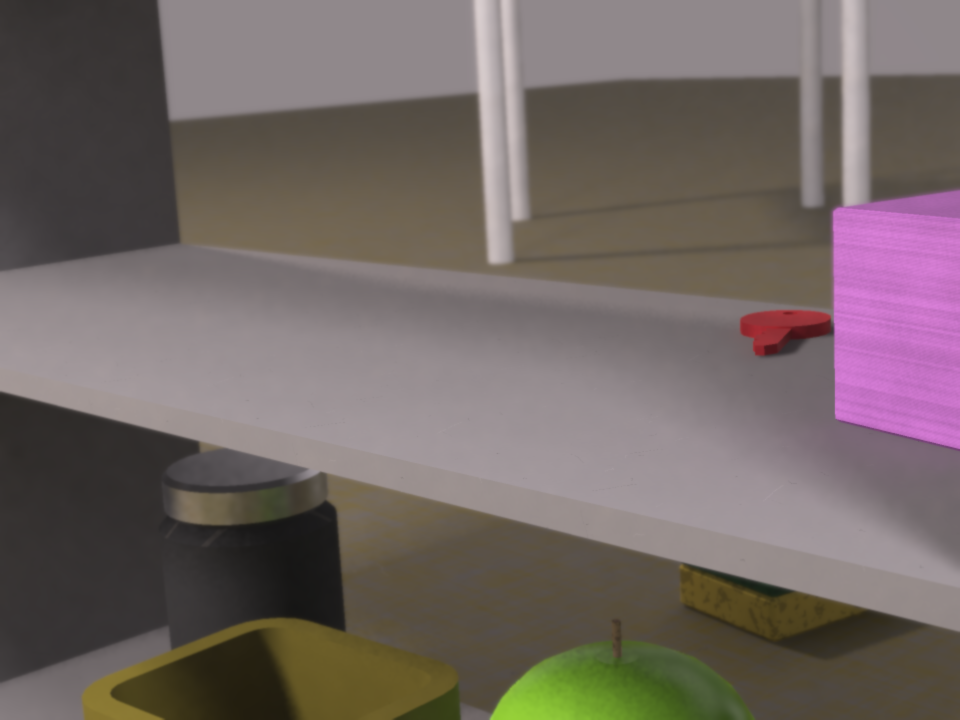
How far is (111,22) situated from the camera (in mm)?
647

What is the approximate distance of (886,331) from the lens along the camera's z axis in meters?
0.313

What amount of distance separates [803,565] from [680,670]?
0.191 m

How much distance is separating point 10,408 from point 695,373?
346 mm

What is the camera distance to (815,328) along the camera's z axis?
16.28 inches

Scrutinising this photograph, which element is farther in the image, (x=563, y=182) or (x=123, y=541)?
(x=563, y=182)

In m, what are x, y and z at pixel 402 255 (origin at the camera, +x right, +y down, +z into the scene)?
(-0.088, -0.119, 1.844)

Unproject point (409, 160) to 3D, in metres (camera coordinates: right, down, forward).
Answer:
(-0.138, -0.391, 3.166)

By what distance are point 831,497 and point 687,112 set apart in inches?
157.41

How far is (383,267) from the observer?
22.78 inches

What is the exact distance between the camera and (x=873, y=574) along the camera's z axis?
0.243 meters

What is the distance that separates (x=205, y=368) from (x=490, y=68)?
4.327ft

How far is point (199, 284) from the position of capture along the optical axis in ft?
1.847

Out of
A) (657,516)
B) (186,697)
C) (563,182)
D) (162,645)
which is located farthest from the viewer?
(563,182)

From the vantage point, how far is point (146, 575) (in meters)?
0.687

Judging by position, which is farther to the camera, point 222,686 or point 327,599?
point 327,599

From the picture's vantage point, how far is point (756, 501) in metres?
0.279

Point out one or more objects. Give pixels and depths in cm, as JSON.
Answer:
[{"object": "key", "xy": [782, 328], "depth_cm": 41.3}]
